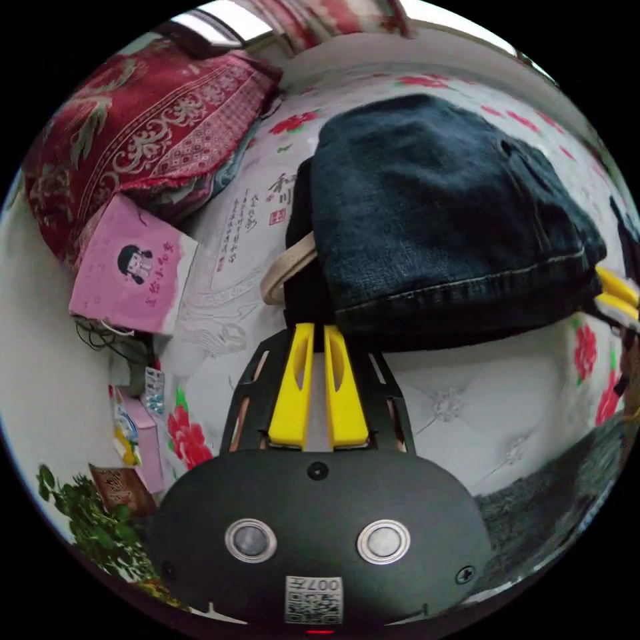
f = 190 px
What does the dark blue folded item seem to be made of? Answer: Denim fabric
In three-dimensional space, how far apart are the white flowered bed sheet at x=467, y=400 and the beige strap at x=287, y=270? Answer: 0.187 m.
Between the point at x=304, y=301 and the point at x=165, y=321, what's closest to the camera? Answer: The point at x=304, y=301.
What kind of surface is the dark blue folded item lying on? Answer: A white sheet with red flowers
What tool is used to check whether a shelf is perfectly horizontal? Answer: A spirit level
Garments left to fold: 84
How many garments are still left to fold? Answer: There are 84 garments left to fold.
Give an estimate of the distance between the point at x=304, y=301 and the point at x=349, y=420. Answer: 0.099 m.
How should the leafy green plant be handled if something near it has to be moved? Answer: Move slowly around it and avoid pulling or crushing its leaves.
